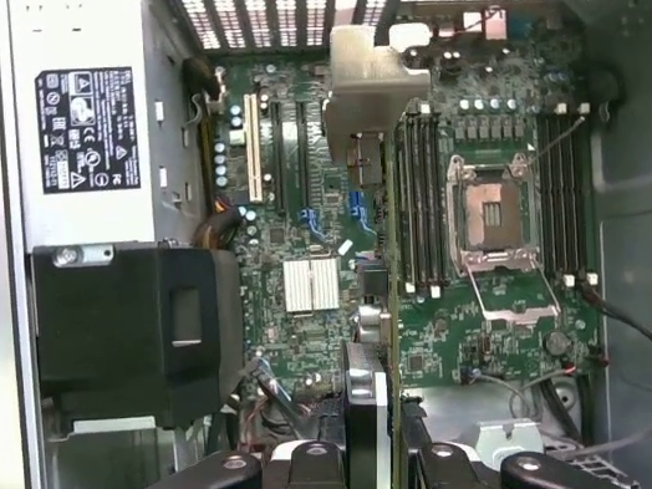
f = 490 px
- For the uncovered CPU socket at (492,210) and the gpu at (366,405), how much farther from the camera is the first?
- 0.29 m.
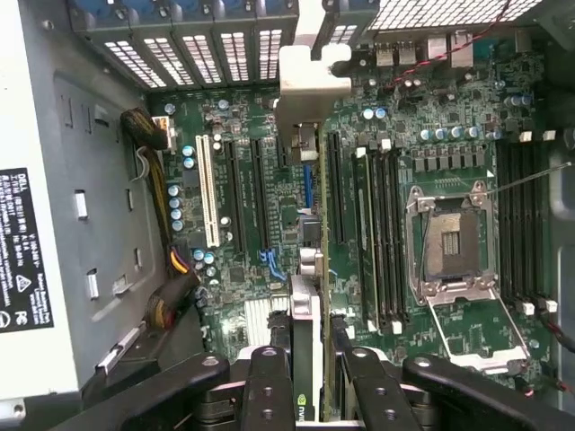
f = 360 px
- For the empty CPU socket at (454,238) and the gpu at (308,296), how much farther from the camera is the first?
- 0.16 m.
